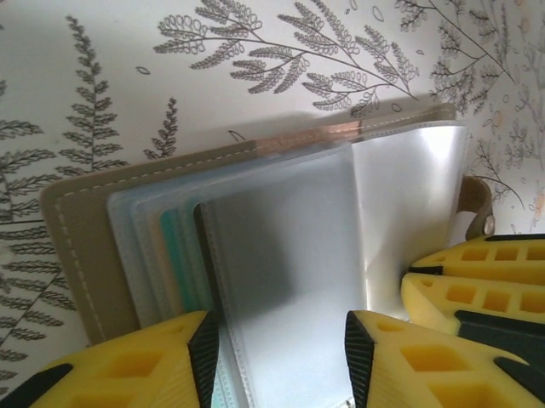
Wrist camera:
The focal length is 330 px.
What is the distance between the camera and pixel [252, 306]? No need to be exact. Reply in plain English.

It's about 10 cm away.

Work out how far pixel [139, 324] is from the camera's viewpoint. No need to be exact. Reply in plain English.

Its depth is about 9 cm.

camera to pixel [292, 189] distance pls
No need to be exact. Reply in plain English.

I'd say 10 cm.

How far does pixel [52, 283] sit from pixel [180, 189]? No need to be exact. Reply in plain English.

Around 4 cm.

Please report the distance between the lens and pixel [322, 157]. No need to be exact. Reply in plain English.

Roughly 11 cm.

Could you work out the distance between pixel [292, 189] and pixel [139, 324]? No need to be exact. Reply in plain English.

I'd say 6 cm.

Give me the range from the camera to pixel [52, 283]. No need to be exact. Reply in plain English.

8 cm from the camera.

